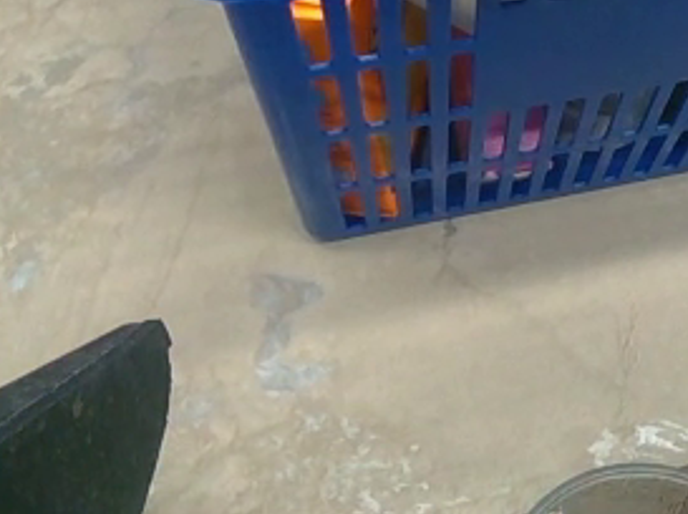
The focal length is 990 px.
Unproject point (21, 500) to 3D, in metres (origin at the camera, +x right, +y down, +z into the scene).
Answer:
(-0.033, 0.025, 0.110)

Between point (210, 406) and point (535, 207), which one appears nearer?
point (210, 406)

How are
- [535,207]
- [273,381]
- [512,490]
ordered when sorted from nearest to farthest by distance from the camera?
[512,490] → [273,381] → [535,207]

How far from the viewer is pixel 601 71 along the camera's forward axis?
354 millimetres

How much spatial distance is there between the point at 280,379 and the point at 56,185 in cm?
14.3

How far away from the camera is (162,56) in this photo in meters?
0.508

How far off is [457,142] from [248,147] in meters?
0.125

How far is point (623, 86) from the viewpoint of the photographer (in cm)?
36.7

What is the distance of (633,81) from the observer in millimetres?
365

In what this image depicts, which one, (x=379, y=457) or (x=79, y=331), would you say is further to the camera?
(x=79, y=331)

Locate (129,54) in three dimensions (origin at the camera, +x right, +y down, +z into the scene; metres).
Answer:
(-0.105, -0.102, 0.510)

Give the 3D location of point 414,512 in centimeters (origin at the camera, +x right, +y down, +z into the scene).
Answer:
(2.9, 10.0, 39.5)

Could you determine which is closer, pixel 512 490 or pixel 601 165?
pixel 512 490

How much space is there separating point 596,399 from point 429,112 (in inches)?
5.76

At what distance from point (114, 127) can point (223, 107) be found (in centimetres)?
5.1

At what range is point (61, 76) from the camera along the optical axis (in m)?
0.505

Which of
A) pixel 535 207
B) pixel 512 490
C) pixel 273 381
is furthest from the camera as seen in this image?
pixel 535 207

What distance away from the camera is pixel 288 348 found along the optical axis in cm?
43.0

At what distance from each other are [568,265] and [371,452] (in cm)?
12.2

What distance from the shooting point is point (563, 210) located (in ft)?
1.497

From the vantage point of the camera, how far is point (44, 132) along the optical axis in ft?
1.604

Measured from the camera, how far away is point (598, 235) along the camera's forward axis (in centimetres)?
44.9

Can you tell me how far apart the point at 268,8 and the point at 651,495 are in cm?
17.6
